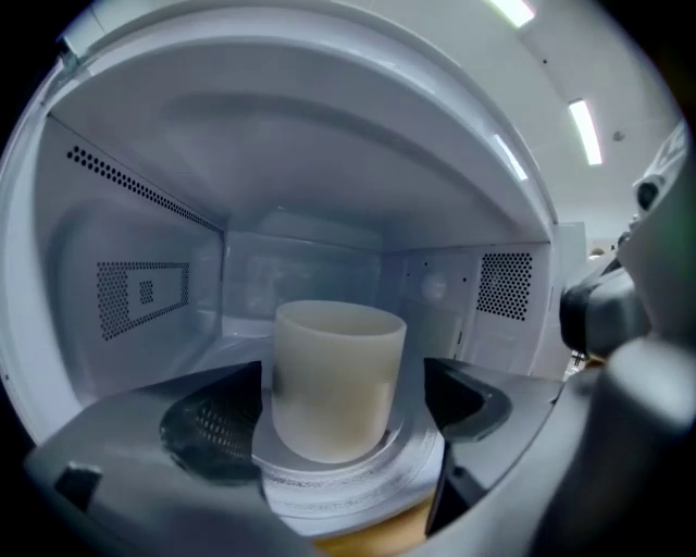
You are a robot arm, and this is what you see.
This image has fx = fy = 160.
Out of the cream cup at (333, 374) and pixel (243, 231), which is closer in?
The cream cup at (333, 374)
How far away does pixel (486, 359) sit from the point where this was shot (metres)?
0.120 m
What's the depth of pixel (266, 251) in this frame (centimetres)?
25.1 cm
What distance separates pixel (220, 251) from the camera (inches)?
8.5 in
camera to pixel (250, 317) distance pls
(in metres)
0.256 m
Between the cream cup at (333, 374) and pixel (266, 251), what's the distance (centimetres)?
23.5 cm
